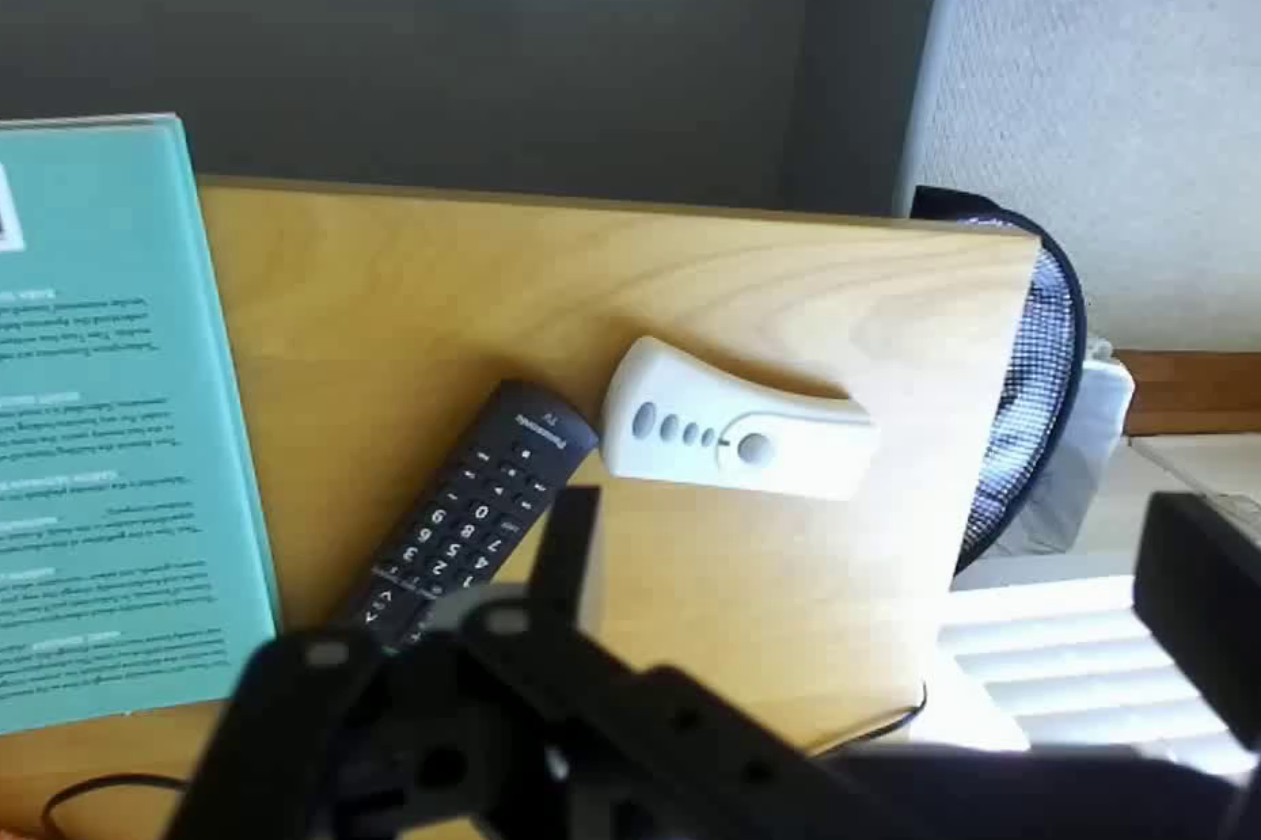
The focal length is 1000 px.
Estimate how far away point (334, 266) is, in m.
0.390
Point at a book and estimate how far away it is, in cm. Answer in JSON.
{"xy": [44, 588], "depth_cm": 38.4}
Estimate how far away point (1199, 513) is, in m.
0.146
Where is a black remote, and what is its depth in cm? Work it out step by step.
Pixel: (527, 443)
Opposite edges: (423, 492), (507, 553)
Span in pixels = √((507 − 423)² + (553 − 492)²) = 104 px
True span ≈ 4.4 cm
Depth = focal length × true span / span in pixels = 1000 × 4.4 / 104 = 42.3 cm
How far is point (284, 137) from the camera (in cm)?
58.0
